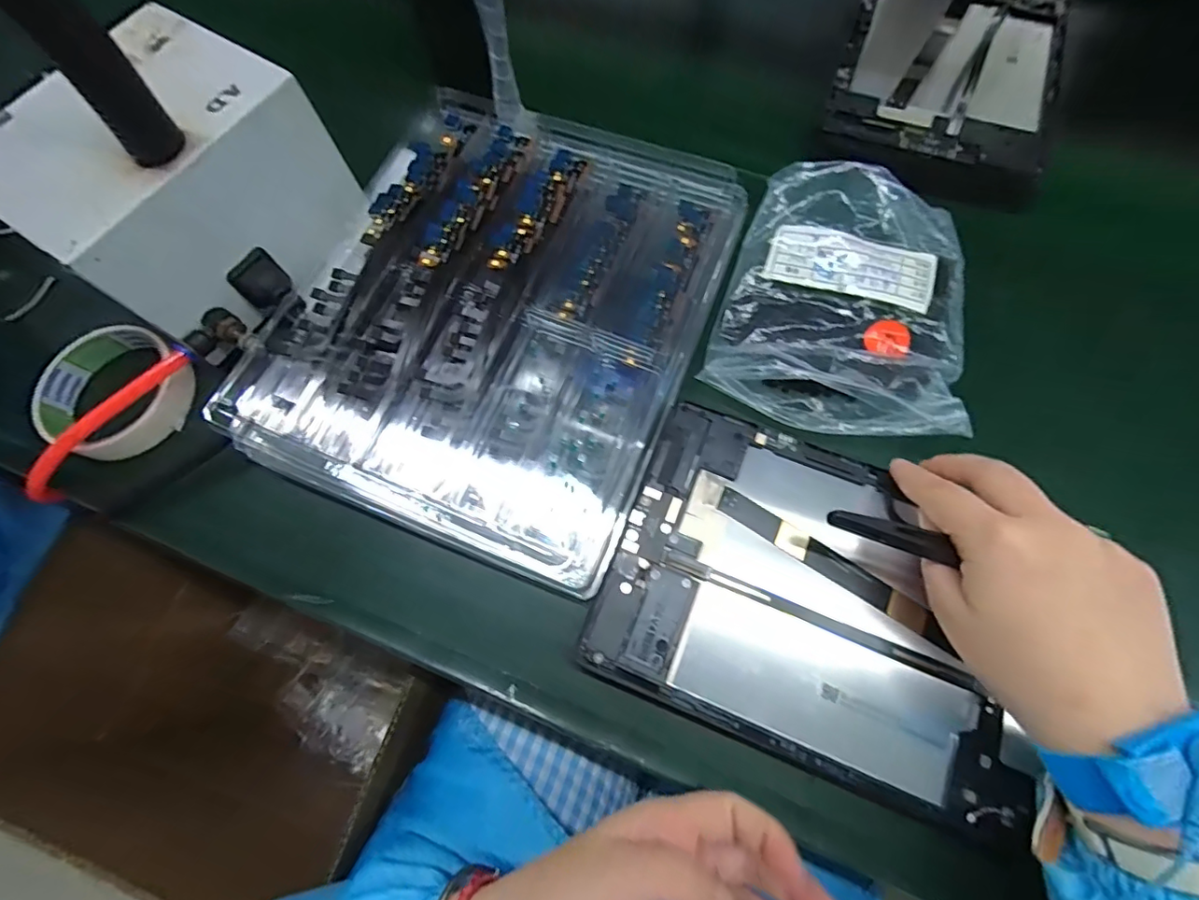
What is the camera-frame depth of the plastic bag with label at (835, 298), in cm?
31.8
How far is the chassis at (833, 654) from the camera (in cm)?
26.2
